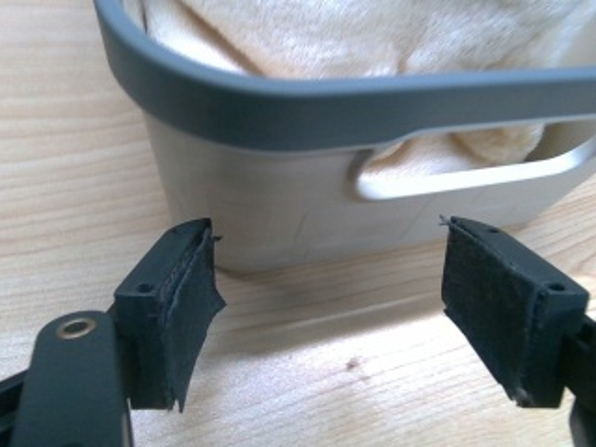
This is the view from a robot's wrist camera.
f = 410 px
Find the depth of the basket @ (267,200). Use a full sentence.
The scene depth at the basket @ (267,200) is 0.107 m.
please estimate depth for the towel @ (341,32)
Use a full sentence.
The camera sees the towel @ (341,32) at a depth of 0.139 m.
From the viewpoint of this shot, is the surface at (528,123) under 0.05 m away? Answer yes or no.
No
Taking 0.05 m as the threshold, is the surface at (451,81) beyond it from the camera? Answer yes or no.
Yes
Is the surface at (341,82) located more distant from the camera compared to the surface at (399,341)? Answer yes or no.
No
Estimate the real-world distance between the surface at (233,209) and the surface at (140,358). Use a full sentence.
A straight line from the surface at (233,209) to the surface at (140,358) would be 0.047 m long.
